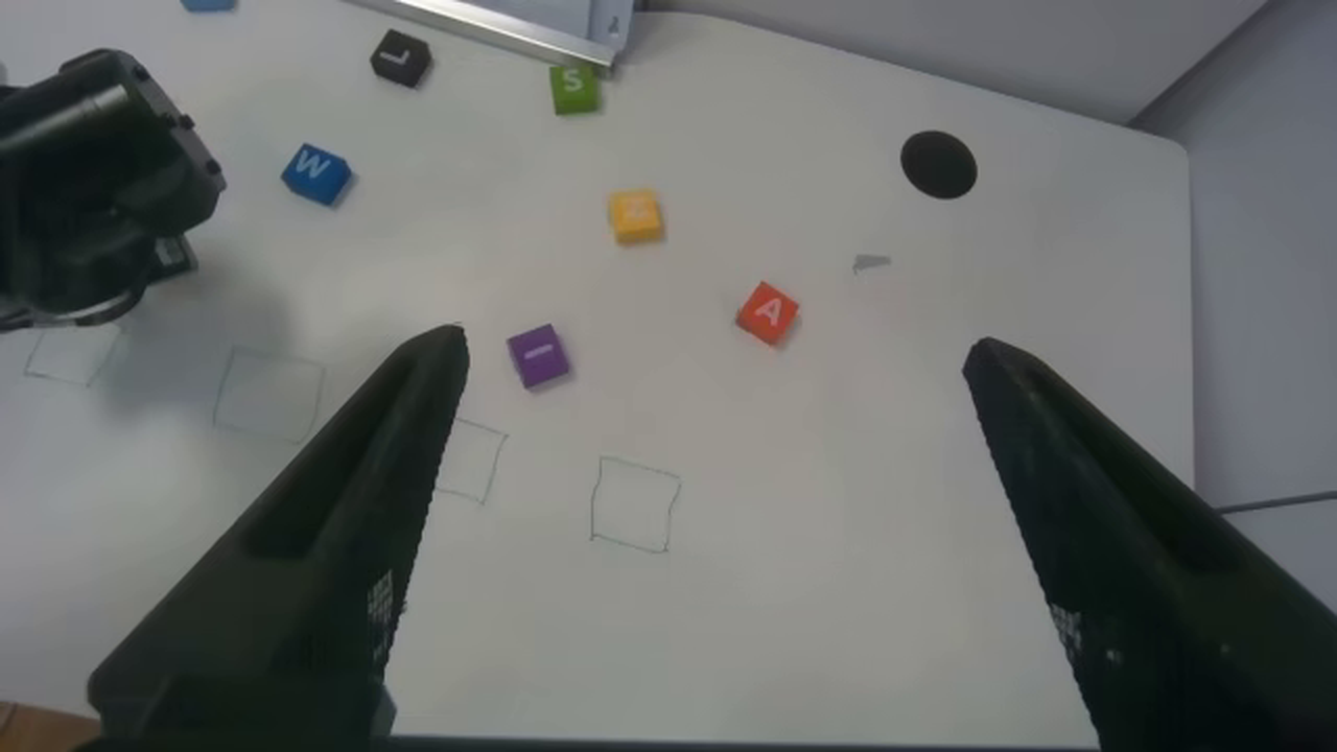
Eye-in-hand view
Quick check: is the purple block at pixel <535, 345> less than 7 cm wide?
Yes
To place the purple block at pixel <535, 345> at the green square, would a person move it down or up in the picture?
Up
